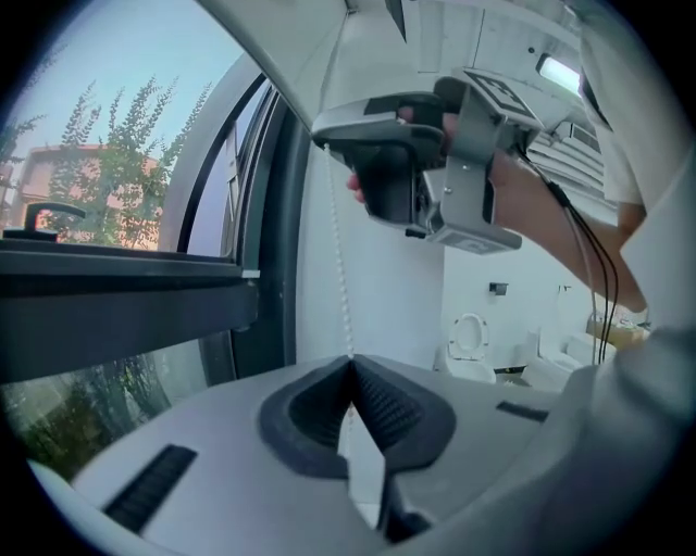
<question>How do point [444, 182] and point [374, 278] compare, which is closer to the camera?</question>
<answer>point [444, 182]</answer>
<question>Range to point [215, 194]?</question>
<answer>approx. 0.271 m</answer>
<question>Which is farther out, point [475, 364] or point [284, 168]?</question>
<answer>point [475, 364]</answer>
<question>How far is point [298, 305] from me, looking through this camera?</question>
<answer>approx. 0.270 m</answer>
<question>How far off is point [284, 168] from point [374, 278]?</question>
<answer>approx. 0.237 m</answer>
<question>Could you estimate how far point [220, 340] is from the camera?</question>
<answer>approx. 0.268 m</answer>
